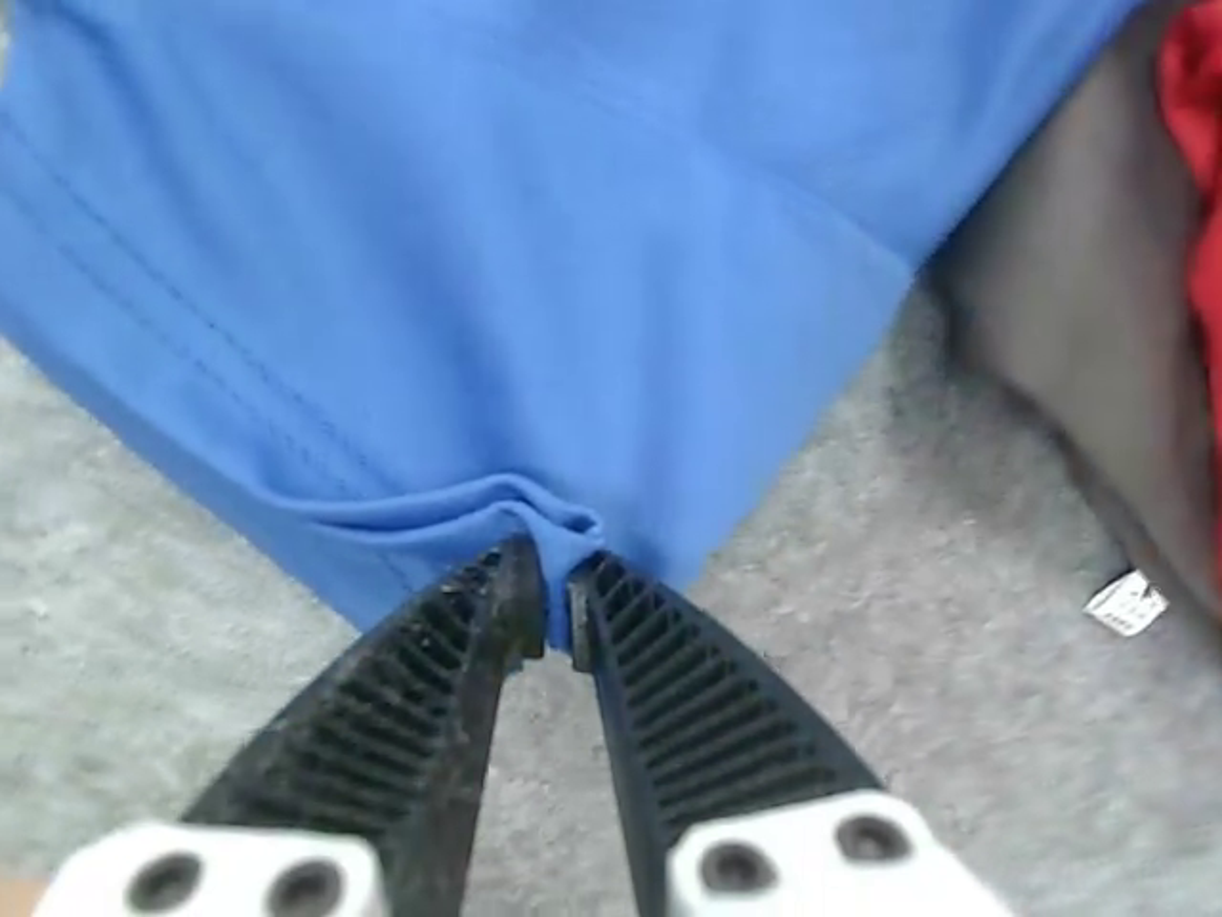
* **the small tag at [1127, 604] grasp width:** 1.4 centimeters
* **camera-nearest of the small tag at [1127, 604] and the blue shirt at [499, 251]:** The blue shirt
